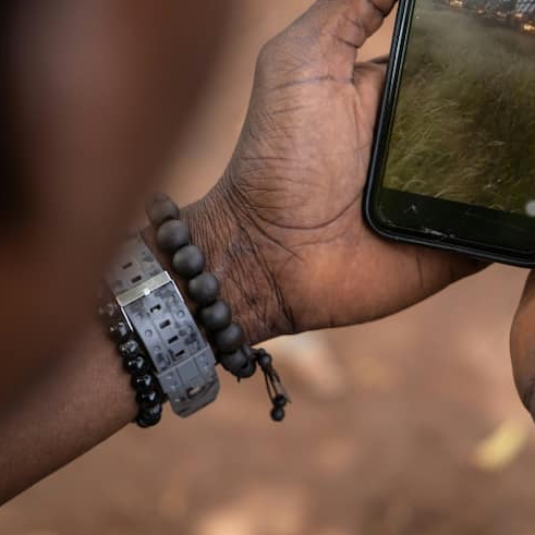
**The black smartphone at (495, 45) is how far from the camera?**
Approx. 0.523 m

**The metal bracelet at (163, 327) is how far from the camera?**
Approx. 0.519 m

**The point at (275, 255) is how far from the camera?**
Approx. 0.551 m

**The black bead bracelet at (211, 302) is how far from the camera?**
Approx. 0.530 m

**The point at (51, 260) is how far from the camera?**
Approx. 0.277 m

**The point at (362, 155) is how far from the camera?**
Approx. 0.545 m

